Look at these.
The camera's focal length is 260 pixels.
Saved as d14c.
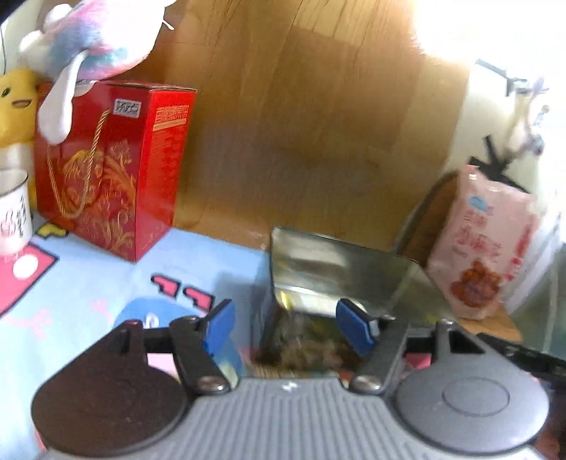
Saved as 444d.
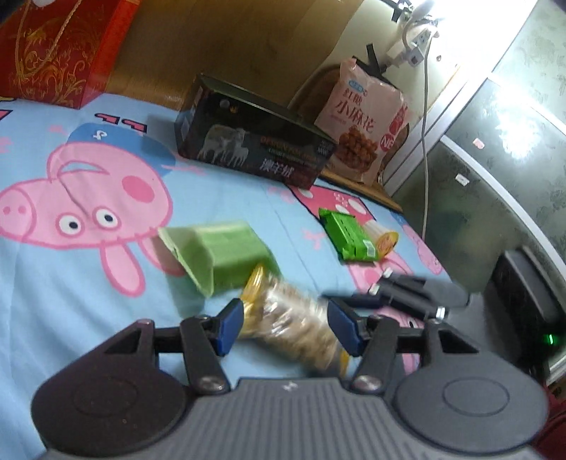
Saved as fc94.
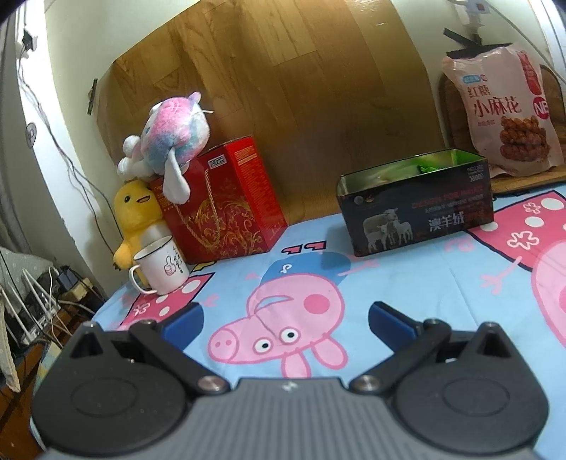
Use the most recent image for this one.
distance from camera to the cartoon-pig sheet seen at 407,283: 24.3 cm
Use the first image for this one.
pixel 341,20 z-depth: 22.9 cm
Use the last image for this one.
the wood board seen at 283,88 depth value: 45.5 cm
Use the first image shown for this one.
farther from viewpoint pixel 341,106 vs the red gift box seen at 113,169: pixel 341,106
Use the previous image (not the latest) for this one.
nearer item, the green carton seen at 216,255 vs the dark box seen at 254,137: the green carton
